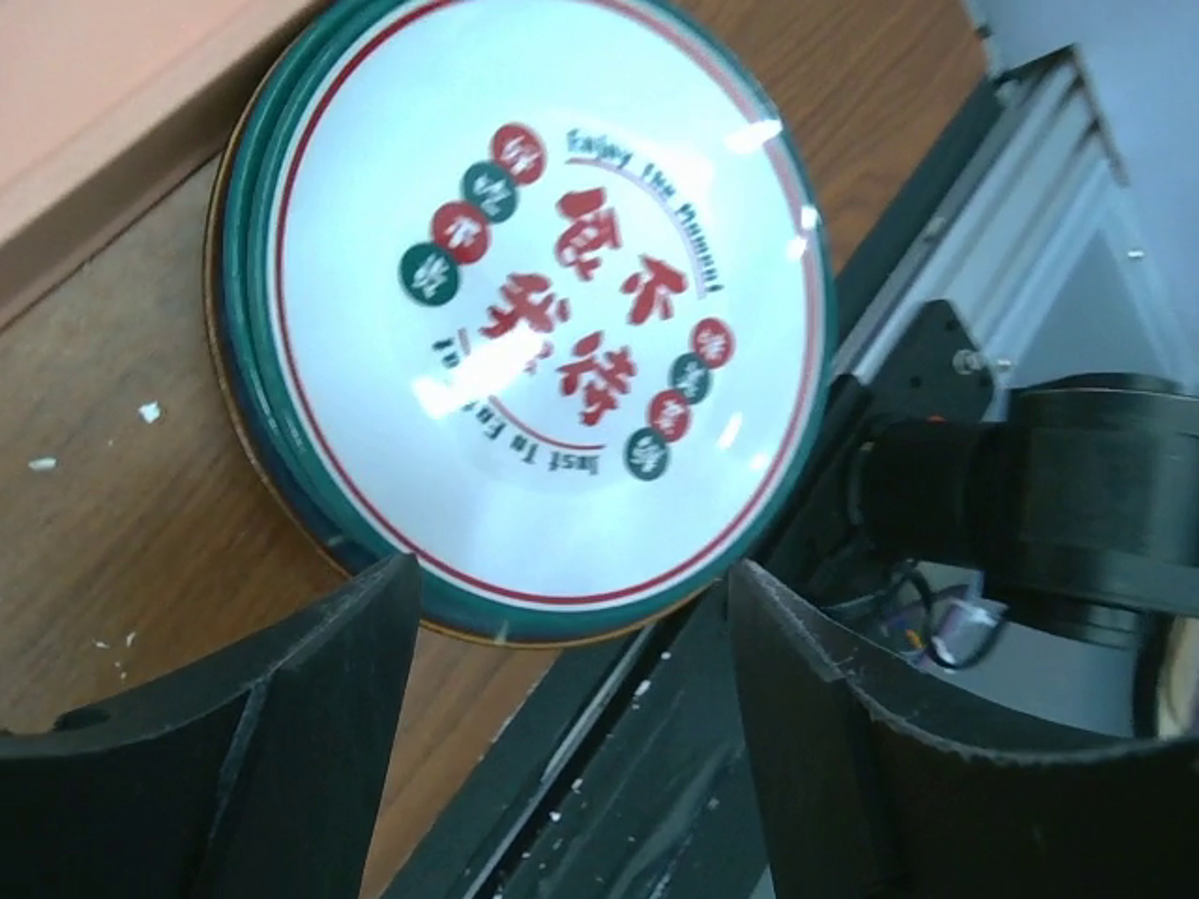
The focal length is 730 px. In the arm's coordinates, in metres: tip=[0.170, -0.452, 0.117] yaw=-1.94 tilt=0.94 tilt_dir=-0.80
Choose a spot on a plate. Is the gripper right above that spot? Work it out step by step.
Plate: at (534, 298)
Going straight down, the gripper lands at: (448, 534)
Error right in the picture ~ 0.030 m
Error up in the picture ~ 0.073 m
Picture right, in the arm's axes = (cos(yaw), sin(yaw)) = (cos(-1.94), sin(-1.94)) = (-0.361, -0.933)
Picture up, in the arm's axes = (-sin(yaw), cos(yaw)) = (0.933, -0.361)
Move = error right * picture right + error up * picture up = 0.030 * (-0.361, -0.933) + 0.073 * (0.933, -0.361) = (0.057, -0.054) m
Target = tip + move = (0.170, -0.452) + (0.057, -0.054) = (0.227, -0.506) m
Distance to move = sqrt(0.057**2 + (-0.054)**2) = 0.079 m
Lined up (within 0.02 m)? 0.079 >= 0.02, so no
